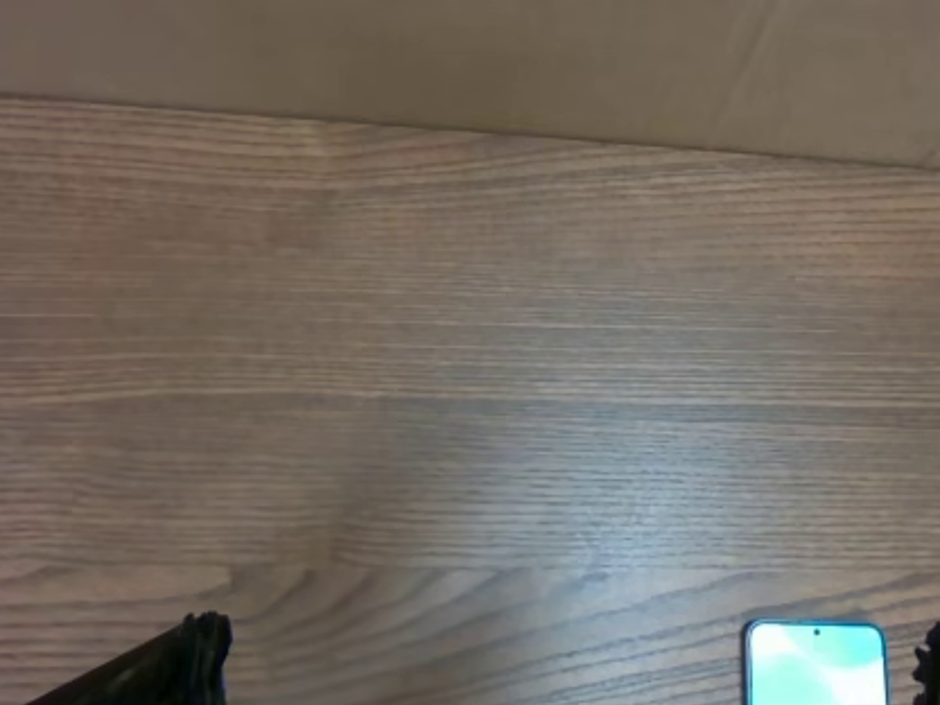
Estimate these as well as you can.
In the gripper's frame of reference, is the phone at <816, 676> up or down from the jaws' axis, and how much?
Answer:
down: 21.8 cm
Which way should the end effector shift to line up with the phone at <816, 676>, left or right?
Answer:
right
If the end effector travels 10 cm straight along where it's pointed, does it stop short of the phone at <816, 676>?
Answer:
yes
